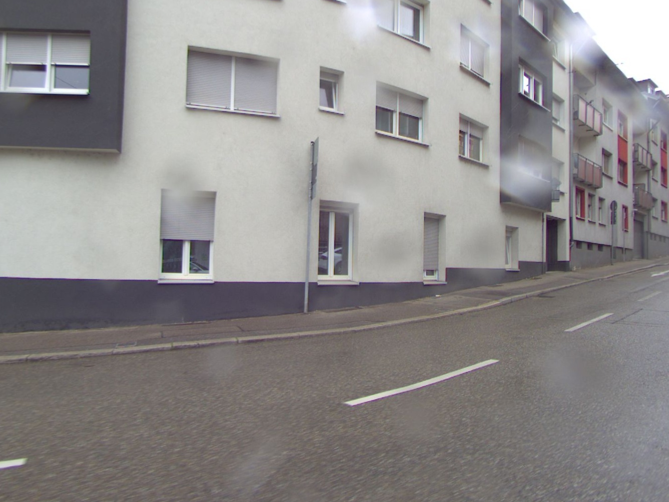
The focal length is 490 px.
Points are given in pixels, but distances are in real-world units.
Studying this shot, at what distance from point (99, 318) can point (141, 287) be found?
1104 millimetres

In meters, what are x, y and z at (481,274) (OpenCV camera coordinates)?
(5.03, 0.76, 17.75)

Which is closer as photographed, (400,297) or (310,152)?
(310,152)

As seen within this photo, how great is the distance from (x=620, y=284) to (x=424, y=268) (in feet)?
26.5

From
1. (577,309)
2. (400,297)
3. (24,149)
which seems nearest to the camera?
(24,149)

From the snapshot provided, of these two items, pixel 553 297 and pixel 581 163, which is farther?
pixel 581 163

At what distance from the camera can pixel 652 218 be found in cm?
4120

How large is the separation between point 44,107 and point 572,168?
2304 centimetres

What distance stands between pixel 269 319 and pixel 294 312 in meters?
0.79

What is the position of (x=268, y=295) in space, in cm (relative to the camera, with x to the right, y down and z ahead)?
(-160, 102, 1168)

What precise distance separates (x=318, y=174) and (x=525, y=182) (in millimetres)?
10825

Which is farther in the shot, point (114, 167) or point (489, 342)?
point (114, 167)

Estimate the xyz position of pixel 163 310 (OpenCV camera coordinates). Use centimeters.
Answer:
(-384, 128, 1074)

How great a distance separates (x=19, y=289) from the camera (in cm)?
1007

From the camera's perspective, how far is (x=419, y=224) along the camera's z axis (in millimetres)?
14646

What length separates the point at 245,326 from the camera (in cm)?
1105

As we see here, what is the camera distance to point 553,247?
2464cm

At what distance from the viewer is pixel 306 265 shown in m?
12.1

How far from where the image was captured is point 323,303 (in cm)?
1240

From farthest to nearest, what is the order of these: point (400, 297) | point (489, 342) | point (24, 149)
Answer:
point (400, 297)
point (24, 149)
point (489, 342)

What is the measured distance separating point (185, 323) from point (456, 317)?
20.5 feet

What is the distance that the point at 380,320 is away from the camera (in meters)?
11.2

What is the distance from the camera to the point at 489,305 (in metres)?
13.8
